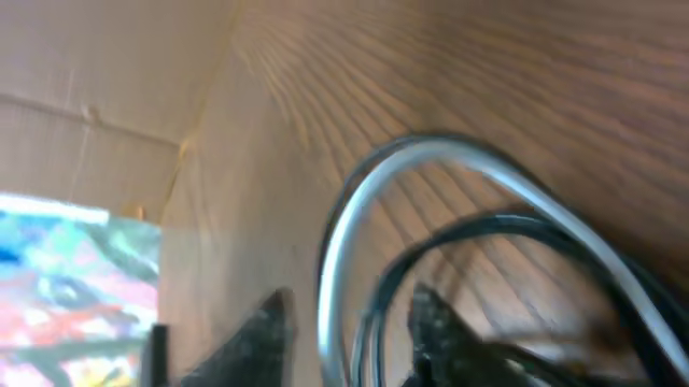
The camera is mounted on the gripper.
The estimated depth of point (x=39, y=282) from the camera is 0.800 m.
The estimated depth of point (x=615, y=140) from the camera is 0.109 m.
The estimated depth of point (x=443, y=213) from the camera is 0.157 m.
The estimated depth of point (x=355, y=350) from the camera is 0.182 m.
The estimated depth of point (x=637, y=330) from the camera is 0.094 m.
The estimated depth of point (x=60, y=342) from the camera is 0.907 m.
